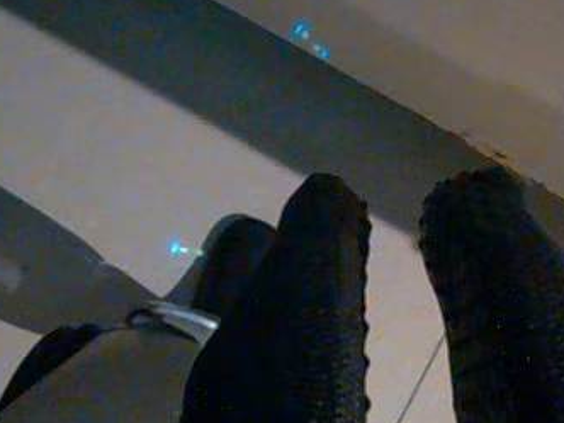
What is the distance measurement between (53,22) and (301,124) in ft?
0.796

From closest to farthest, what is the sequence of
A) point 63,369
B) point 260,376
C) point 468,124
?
point 260,376 → point 63,369 → point 468,124

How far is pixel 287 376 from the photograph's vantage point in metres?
0.062

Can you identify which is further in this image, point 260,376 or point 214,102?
point 214,102

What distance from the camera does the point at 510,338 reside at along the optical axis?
6.5 cm

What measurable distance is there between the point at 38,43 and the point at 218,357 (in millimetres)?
622

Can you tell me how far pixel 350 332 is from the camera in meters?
0.068

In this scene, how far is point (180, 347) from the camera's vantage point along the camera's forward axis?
0.843 feet

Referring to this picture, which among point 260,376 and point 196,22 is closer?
point 260,376

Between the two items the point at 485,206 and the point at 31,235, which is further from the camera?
the point at 31,235

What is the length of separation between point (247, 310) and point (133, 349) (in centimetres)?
17.7

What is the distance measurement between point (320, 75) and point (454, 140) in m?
0.136

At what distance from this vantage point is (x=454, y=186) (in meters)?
0.091

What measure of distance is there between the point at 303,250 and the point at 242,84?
1.830 ft

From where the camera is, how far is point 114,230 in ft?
2.066

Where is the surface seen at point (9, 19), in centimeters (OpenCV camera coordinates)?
(-24.5, -17.4, 62.8)

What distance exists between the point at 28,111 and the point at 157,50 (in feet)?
0.415

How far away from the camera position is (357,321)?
0.232 ft

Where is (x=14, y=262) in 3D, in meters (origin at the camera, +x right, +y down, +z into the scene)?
(-0.237, 0.043, 0.640)

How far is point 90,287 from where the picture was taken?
0.638m

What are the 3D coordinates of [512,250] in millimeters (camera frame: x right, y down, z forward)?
(25, 4, 73)

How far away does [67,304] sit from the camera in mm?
641

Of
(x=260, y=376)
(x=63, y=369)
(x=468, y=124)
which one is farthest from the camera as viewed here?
(x=468, y=124)
